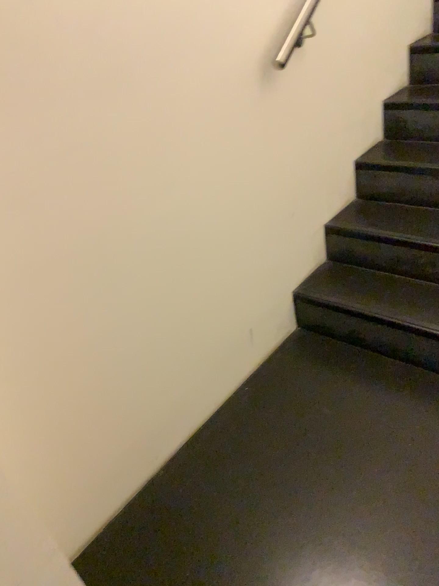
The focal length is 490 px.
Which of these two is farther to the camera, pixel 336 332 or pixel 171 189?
pixel 336 332

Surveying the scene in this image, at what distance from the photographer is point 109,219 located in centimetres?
119

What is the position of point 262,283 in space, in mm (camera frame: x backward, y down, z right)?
(-1769, -10, 162)

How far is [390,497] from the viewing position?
133 centimetres

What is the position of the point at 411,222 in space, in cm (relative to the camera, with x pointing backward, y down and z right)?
(-190, -25, 75)

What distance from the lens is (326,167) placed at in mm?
1922

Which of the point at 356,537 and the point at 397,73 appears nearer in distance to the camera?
the point at 356,537

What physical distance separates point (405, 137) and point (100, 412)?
1.69 m

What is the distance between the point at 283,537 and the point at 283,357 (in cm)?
72

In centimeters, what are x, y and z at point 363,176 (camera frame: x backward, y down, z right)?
(-209, -47, 62)

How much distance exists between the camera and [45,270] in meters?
1.10

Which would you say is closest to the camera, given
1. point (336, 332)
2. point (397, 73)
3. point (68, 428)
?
point (68, 428)

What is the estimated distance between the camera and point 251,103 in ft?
4.88

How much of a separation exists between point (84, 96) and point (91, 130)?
0.07 metres

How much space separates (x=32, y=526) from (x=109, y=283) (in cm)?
61

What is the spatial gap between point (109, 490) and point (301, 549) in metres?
0.56

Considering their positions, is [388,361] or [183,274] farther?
[388,361]

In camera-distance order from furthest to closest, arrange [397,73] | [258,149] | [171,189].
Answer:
[397,73] → [258,149] → [171,189]

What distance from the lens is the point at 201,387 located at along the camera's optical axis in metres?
1.63

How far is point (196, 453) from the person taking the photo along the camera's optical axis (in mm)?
1585

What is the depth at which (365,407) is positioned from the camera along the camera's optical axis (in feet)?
5.28

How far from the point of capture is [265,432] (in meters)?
1.61

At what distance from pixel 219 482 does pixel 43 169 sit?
3.36 ft
